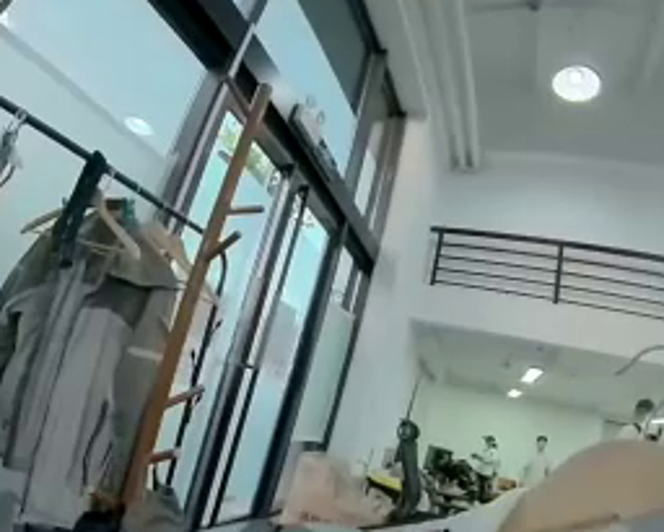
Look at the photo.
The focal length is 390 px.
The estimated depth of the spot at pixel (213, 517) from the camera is 190.9 centimetres.
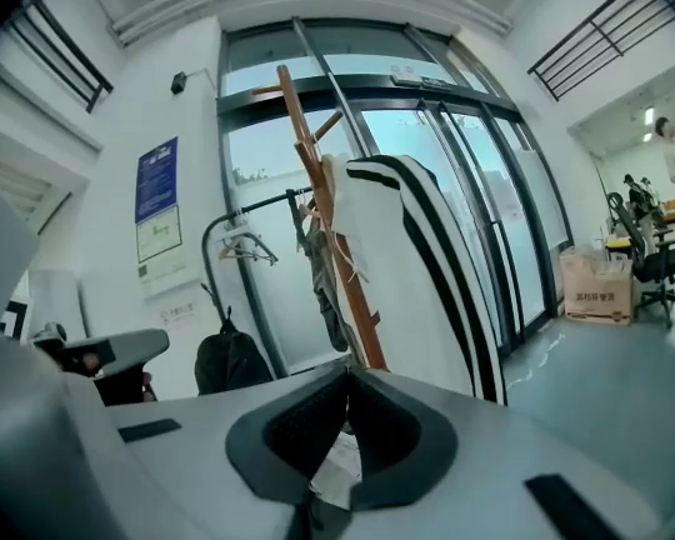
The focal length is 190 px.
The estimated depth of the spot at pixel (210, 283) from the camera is 72.6 centimetres.
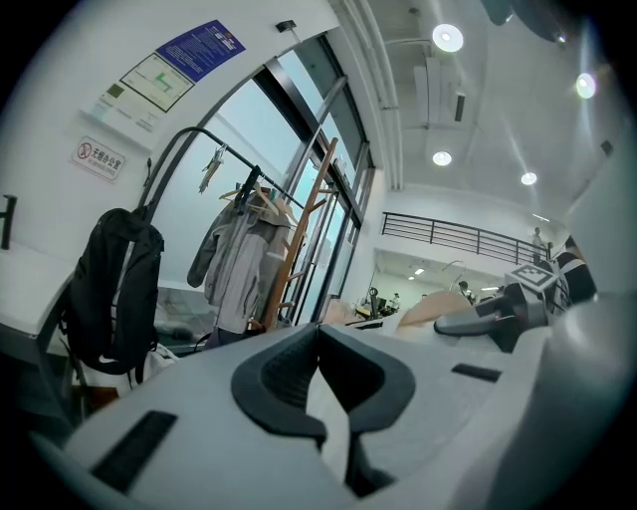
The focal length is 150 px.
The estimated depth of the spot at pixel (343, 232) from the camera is 284.7 centimetres.
